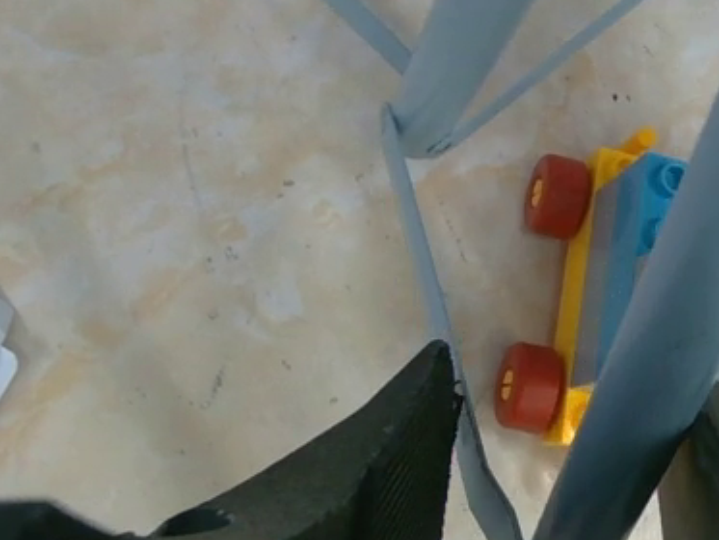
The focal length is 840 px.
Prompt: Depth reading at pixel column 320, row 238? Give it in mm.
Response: ~271 mm.

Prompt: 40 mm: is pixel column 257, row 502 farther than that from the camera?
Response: Yes.

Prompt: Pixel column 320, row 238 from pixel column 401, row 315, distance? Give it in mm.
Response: ~35 mm.

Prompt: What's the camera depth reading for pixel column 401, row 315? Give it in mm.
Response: ~269 mm.

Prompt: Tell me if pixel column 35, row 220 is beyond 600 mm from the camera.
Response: No.

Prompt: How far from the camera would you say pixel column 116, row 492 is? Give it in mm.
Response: ~250 mm.

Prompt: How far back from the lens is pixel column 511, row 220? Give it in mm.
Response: ~280 mm.

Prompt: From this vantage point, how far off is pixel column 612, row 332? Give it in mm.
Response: ~220 mm.

